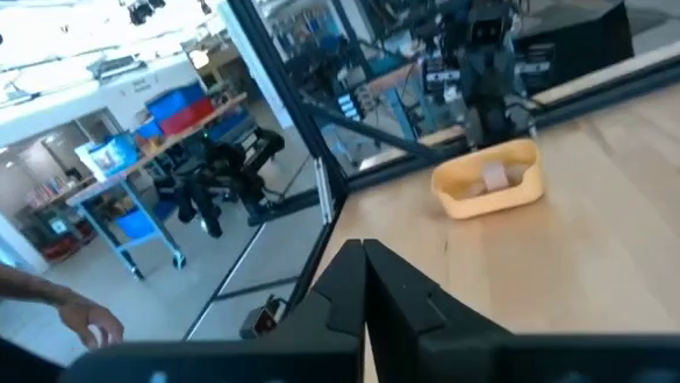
[INFO] range to the spot at pixel (194, 249): 3.58 m
[INFO] range to the spot at pixel (11, 47): 3.89 m
[INFO] range to the spot at pixel (197, 61): 4.78 m
